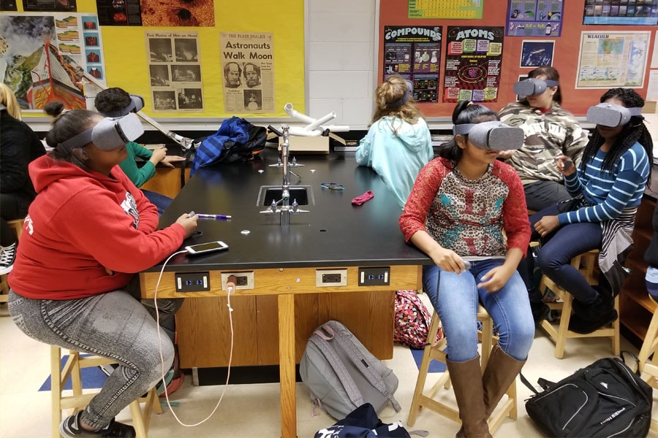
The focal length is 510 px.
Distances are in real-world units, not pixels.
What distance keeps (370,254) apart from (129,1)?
2.85m

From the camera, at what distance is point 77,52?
11.8 feet

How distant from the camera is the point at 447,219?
194 cm

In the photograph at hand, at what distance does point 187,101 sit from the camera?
12.2 feet

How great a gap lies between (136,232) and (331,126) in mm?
1874

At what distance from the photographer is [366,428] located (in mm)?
1772

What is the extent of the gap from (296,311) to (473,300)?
31.3 inches

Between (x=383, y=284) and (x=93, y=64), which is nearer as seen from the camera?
(x=383, y=284)

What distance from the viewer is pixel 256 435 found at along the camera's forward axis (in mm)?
1993

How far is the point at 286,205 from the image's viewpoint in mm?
2180

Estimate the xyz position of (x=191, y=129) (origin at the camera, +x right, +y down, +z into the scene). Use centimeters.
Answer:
(-102, -66, 379)

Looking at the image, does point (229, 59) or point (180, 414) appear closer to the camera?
point (180, 414)

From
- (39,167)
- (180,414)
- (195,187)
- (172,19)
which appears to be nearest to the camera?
(39,167)

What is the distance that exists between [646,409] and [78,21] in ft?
12.9

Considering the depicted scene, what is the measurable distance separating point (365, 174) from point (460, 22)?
154 cm

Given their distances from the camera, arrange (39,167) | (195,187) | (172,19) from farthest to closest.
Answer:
(172,19), (195,187), (39,167)

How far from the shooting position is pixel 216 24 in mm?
3588

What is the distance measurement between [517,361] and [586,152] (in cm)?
125

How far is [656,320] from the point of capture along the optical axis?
219cm

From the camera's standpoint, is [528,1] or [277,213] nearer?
[277,213]

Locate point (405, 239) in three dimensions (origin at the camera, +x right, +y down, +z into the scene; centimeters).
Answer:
(27, 7, 182)

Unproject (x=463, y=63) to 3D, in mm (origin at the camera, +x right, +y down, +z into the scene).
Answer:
(982, -1131, 3740)

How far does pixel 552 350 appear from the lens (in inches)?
101
